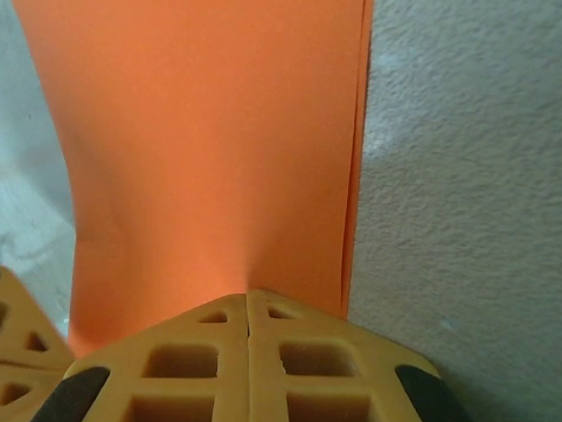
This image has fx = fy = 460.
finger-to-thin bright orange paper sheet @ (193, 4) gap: 2.4 inches
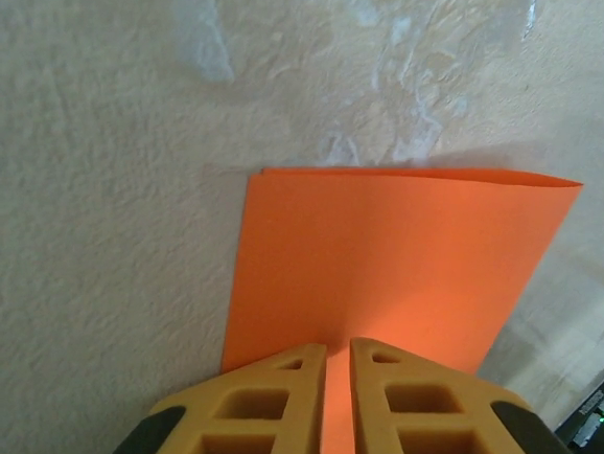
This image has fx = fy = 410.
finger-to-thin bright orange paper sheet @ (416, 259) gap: 1.2 inches
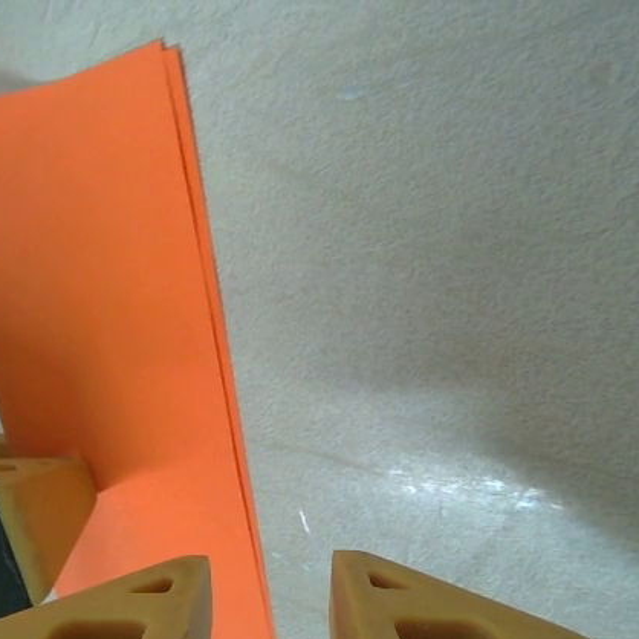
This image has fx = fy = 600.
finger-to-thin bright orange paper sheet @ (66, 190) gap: 4.4 inches
